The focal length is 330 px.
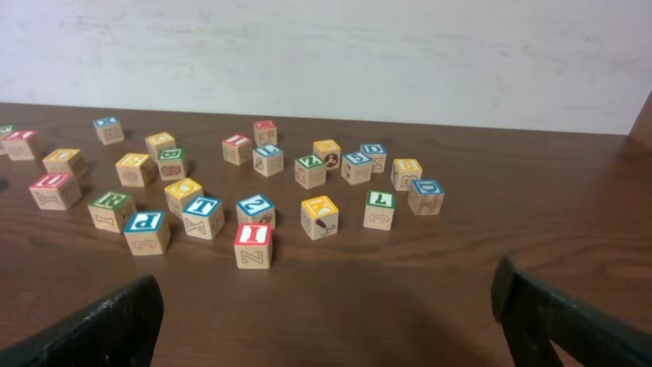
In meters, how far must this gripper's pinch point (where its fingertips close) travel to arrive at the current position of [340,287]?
0.205

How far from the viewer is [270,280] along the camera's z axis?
29.4 centimetres

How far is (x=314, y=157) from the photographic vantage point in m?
0.420

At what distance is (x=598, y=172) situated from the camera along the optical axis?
1.574 feet

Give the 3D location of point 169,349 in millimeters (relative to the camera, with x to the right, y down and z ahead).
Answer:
(-112, 122, 239)

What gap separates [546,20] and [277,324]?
586 mm

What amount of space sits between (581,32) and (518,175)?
269 millimetres

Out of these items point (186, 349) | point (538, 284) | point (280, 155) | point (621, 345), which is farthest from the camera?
point (280, 155)

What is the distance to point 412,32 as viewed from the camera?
52.5 cm

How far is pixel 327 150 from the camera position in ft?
1.438

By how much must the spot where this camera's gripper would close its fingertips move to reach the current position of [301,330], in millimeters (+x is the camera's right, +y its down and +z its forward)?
(-17, 80, 160)

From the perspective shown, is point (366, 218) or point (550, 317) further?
point (366, 218)

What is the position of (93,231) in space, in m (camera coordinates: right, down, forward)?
(-0.235, 0.051, 0.336)

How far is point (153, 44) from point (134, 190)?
0.941 feet

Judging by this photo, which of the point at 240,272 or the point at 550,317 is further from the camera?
the point at 240,272

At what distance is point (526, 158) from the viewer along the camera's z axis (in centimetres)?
51.1

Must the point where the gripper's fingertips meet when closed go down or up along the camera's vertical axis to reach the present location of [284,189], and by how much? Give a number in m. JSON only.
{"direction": "up", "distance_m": 0.026}

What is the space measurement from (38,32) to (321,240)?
0.598 metres

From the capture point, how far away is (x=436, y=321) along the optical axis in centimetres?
26.5

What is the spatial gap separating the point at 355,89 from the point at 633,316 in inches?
17.92

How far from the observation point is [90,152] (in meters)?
0.470

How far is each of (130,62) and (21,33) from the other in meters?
0.176

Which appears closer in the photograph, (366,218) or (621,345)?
(621,345)

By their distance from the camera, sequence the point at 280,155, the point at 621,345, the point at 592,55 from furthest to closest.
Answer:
1. the point at 592,55
2. the point at 280,155
3. the point at 621,345

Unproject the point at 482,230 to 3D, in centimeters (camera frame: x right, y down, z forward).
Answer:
(17.5, 5.4, 36.1)

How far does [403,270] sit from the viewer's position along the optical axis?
310mm

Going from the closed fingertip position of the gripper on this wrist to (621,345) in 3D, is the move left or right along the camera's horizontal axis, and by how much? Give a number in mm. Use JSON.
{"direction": "right", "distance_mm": 53}
